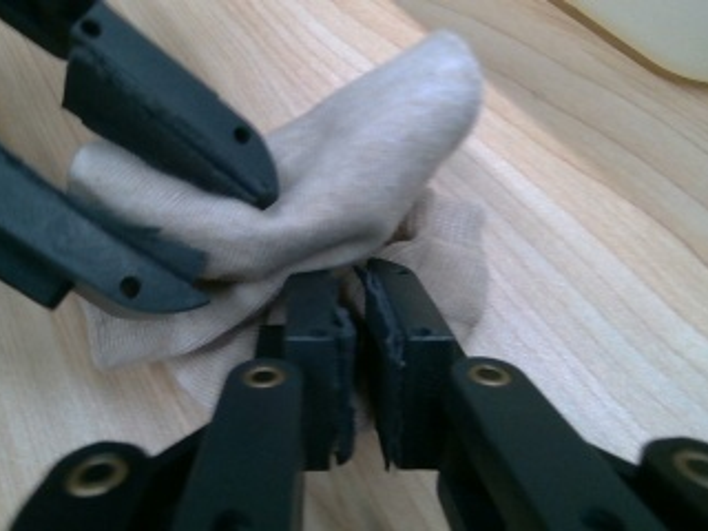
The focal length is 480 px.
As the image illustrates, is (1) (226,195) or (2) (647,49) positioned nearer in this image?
(1) (226,195)

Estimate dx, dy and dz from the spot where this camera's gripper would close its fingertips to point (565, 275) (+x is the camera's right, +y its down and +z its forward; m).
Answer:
(0.055, -0.004, 0.013)

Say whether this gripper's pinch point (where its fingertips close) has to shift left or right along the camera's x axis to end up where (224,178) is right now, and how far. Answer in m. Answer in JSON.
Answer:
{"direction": "left", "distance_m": 0.020}

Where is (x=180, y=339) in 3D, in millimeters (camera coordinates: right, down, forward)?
(-36, 15, 97)

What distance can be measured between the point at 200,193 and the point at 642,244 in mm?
111

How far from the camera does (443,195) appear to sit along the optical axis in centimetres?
13.3

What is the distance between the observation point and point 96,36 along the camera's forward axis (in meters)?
0.077

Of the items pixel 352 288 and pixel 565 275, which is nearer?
pixel 352 288

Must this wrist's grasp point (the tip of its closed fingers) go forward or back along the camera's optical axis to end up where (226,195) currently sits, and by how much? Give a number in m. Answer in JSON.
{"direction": "back", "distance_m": 0.028}

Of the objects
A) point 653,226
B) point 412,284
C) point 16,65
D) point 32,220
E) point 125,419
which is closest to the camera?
point 32,220

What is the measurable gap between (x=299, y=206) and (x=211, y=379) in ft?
0.139

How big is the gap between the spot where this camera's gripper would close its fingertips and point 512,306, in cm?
4.2

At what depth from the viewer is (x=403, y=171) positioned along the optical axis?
8.0cm

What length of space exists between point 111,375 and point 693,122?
17.3cm

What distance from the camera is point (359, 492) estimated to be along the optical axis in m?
0.102

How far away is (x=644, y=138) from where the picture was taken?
0.145 metres

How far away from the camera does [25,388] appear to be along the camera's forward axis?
0.357 feet

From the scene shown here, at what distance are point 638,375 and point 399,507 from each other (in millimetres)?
62

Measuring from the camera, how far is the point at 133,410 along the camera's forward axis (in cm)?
10.8

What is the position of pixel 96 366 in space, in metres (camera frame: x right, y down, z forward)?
(-0.062, 0.024, 0.110)

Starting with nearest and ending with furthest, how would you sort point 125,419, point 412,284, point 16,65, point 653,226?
point 412,284
point 125,419
point 653,226
point 16,65

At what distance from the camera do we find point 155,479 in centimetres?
4.8

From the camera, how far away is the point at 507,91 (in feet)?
0.497

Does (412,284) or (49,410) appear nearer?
(412,284)

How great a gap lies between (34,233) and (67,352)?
2.54 inches

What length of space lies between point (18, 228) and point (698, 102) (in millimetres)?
176

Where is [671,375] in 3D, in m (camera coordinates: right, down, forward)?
(0.071, 0.025, 0.116)
